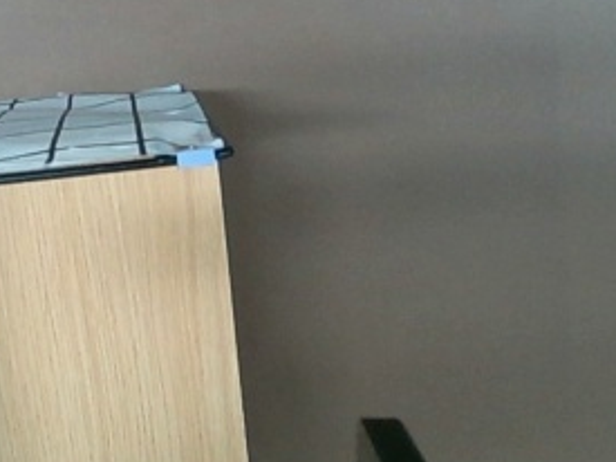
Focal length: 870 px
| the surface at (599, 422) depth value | 25.9 inches |
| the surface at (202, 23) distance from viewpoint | 21.1 inches |
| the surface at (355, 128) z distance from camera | 22.4 inches |
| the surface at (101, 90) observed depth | 21.0 inches |
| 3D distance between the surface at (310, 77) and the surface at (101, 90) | 5.2 inches |
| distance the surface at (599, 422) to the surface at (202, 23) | 15.3 inches |
